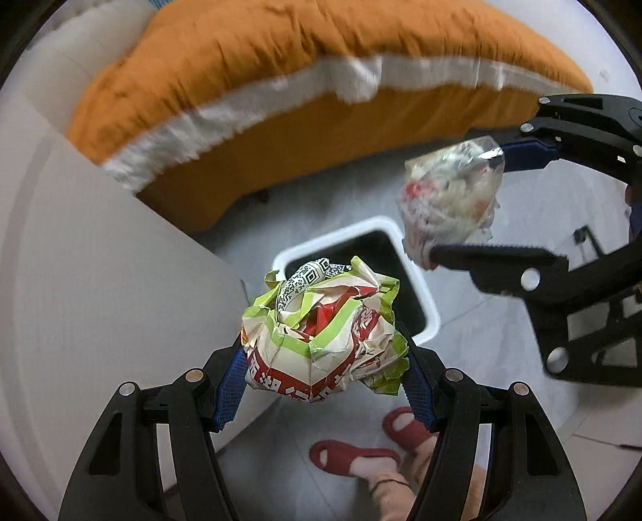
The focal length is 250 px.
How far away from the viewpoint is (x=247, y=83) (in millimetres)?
308

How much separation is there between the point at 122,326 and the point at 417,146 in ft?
3.050

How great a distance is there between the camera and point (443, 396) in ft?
0.214

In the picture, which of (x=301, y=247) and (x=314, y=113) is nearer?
(x=301, y=247)

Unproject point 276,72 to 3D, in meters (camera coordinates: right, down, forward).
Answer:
(-0.073, -0.322, 0.304)

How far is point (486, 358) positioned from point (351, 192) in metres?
0.642

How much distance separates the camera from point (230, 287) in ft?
1.661

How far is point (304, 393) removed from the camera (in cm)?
6.6

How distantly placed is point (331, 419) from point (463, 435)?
2.045ft

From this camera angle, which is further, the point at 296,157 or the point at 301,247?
the point at 296,157

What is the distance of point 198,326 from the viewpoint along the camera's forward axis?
1.004 ft

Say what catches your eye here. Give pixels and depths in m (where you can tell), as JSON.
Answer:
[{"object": "cabinet", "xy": [99, 281]}, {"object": "white bin", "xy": [427, 308], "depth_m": 0.337}, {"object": "crumpled green-and-red wrapper", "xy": [321, 337]}]

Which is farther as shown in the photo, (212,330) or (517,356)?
(517,356)

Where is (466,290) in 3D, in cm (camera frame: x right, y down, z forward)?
(41.5, 6.0, 61.4)

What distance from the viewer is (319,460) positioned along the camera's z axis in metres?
0.508

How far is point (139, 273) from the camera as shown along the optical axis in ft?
0.711

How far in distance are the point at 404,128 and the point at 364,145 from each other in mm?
120

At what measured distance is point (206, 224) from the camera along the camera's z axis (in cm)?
61.3
